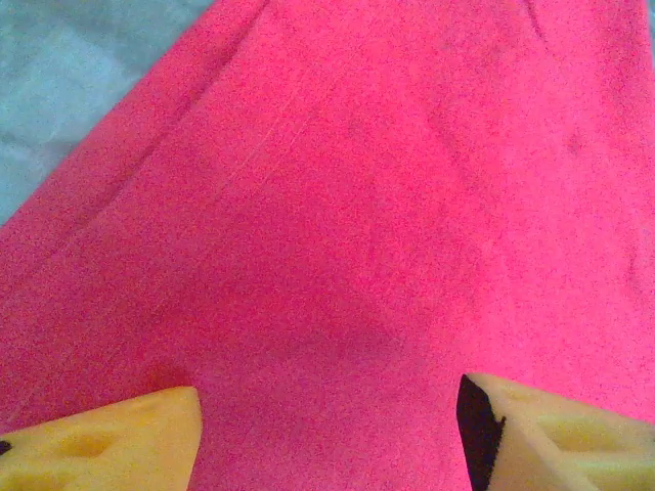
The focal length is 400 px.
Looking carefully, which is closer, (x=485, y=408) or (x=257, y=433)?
(x=485, y=408)

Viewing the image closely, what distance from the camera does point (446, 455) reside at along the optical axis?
0.443 ft

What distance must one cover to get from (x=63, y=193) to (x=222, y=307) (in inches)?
1.61

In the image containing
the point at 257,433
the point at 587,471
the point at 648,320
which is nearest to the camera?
the point at 587,471

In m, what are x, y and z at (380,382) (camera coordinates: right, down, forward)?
(0.017, 0.040, 0.119)

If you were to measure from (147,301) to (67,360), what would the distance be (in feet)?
0.066

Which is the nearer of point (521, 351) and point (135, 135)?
point (135, 135)

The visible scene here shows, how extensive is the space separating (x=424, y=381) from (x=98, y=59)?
0.392 ft

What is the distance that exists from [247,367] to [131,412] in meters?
0.031

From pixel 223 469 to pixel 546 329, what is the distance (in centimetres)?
11.7

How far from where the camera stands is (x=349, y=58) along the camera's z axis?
0.327 ft

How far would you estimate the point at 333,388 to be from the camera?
0.113 meters

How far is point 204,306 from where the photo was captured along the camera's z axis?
0.094 m

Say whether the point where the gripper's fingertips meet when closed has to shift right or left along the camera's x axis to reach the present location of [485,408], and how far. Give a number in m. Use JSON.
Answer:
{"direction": "right", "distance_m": 0.031}

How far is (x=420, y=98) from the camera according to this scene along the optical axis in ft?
0.358

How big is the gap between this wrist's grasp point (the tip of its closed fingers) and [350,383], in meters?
0.023

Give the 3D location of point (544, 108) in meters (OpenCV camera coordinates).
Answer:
(0.071, -0.044, 0.128)

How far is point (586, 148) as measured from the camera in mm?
138

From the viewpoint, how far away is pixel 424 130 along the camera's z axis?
11.1 cm

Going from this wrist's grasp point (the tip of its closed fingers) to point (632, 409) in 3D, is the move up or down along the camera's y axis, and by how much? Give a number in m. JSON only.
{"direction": "down", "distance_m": 0.037}

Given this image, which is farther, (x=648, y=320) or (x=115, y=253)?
(x=648, y=320)

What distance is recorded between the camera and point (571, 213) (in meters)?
0.140

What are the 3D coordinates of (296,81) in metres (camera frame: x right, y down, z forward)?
(-0.006, -0.039, 0.095)

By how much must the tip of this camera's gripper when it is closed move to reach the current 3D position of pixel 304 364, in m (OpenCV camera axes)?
(-0.006, -0.003, 0.014)

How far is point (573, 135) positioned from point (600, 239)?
0.139 ft

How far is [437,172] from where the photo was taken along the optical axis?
11.5 centimetres

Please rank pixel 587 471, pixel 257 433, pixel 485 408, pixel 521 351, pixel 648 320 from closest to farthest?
pixel 587 471 < pixel 485 408 < pixel 257 433 < pixel 521 351 < pixel 648 320
